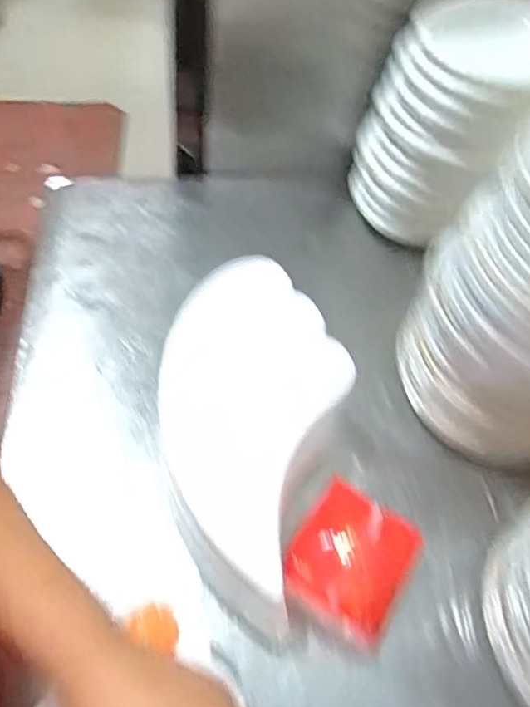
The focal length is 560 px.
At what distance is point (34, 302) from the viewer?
2.237ft

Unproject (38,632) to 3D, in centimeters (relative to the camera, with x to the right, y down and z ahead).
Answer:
(-12.5, 15.1, 31.5)

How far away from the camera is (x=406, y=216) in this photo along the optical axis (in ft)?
2.42

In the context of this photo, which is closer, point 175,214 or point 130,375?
point 130,375

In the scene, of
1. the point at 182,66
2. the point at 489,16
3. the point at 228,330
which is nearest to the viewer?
the point at 228,330

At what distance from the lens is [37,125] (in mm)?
2075

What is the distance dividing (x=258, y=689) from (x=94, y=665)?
0.809 feet

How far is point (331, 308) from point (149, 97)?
191.0cm

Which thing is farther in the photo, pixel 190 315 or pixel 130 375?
pixel 130 375

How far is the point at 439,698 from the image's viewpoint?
0.57 m

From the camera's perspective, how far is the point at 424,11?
64.0 centimetres

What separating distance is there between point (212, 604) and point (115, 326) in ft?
1.05

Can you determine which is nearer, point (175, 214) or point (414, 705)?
point (414, 705)

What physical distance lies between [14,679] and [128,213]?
1.868 feet

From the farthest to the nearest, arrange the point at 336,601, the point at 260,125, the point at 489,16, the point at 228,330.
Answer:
the point at 260,125 → the point at 489,16 → the point at 228,330 → the point at 336,601

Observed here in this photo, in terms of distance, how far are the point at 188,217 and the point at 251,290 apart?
26.5 cm

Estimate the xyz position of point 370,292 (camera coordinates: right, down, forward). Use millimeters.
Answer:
(146, -91, 804)

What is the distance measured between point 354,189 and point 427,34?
0.743ft

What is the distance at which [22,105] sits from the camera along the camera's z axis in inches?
83.49

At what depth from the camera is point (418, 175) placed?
0.69 m

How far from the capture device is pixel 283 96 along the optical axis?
0.89m

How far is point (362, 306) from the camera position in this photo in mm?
810

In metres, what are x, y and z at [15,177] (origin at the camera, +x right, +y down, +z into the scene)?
(-0.931, -0.659, 1.934)
